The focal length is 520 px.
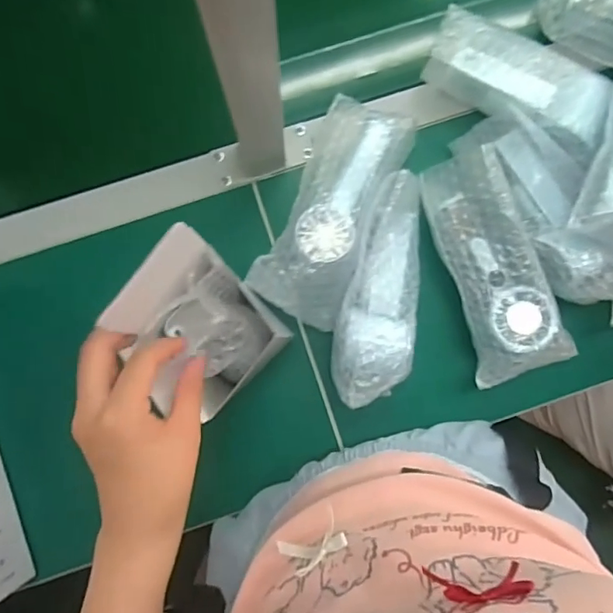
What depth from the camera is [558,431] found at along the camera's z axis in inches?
44.67

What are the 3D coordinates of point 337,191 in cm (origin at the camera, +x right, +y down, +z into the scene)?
(2.7, -10.1, 45.4)

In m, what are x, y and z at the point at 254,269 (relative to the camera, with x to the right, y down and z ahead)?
(-0.046, -0.033, 0.462)

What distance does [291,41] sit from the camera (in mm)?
1024

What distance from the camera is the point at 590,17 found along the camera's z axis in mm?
487

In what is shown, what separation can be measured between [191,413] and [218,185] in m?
0.28

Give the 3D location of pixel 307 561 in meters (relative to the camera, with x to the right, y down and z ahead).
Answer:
(0.001, 0.143, 0.294)

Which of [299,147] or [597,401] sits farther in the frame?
[597,401]

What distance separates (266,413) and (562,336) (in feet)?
0.92

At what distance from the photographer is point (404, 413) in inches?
25.70

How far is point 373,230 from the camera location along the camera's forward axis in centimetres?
42.8

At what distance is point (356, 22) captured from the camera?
1.01 metres

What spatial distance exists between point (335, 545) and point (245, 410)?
0.23m

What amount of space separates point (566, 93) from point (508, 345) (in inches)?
9.20

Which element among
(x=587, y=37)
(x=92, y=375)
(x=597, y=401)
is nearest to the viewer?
(x=92, y=375)

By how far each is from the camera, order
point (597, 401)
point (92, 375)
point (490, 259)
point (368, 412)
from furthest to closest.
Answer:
point (597, 401)
point (368, 412)
point (490, 259)
point (92, 375)

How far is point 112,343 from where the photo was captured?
29.4cm

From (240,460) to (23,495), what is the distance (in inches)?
8.15

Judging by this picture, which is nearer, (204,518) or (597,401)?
(204,518)

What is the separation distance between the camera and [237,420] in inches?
19.60

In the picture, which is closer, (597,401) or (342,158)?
(342,158)

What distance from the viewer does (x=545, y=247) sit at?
18.29 inches

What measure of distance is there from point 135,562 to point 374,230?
28.8 cm
